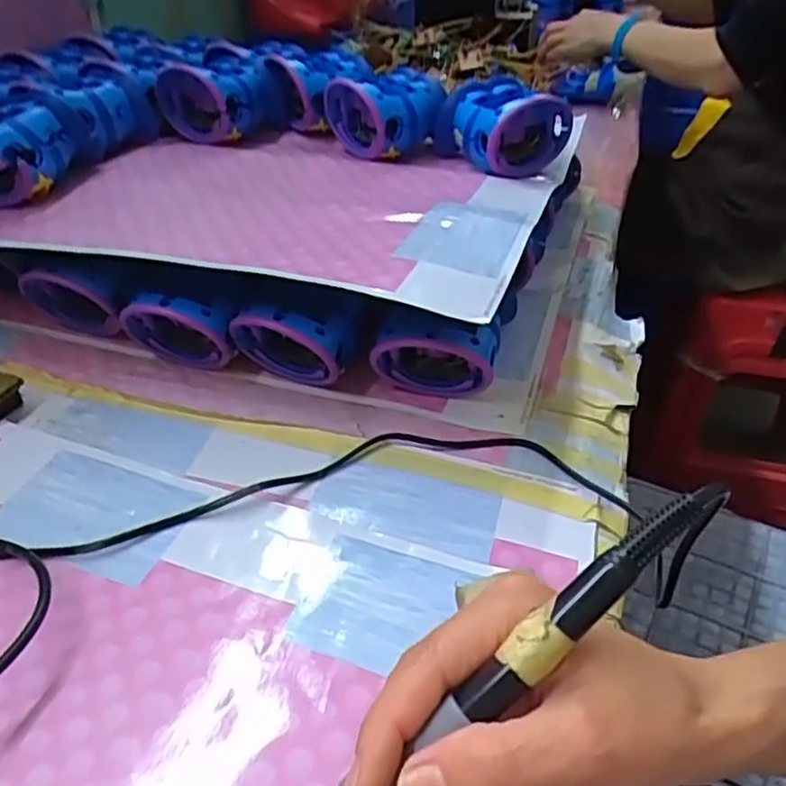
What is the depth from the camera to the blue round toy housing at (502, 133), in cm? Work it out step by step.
Edges: (443, 102), (562, 150)
Physical size across the line of sight ≈ 10.9 cm
Size in pixels = √((562 − 443)² + (150 − 102)²) = 128 px
Focal length ≈ 710 px
Depth = focal length × physical size / size in pixels = 710 × 10.9 / 128 = 60.5 cm
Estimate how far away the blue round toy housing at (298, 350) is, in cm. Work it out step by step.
Edges: (229, 327), (352, 348)
Physical size across the line of sight ≈ 8.5 cm
Size in pixels = √((352 − 229)² + (348 − 327)²) = 125 px
Depth = focal length × physical size / size in pixels = 710 × 8.5 / 125 = 48.3 cm
